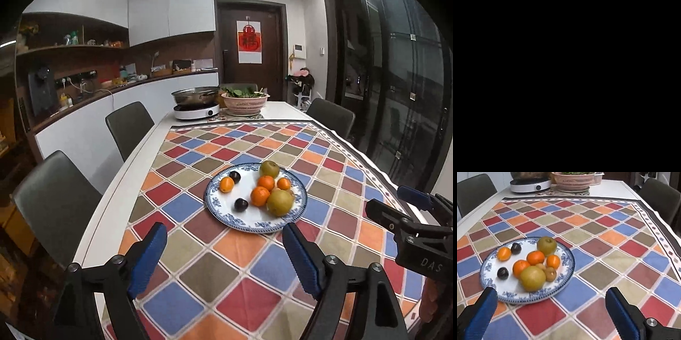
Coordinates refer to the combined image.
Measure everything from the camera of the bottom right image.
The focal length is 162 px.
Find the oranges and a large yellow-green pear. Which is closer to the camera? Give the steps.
Oranges: at (536, 258), depth ≈ 34.6 cm
Large yellow-green pear: at (533, 278), depth ≈ 28.6 cm
Depths: 28.6 < 34.6
Closer to the camera: large yellow-green pear
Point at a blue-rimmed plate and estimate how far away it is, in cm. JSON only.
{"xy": [566, 273], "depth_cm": 32.7}
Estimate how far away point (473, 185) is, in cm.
93.2
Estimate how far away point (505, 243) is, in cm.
43.2
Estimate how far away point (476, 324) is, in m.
0.08
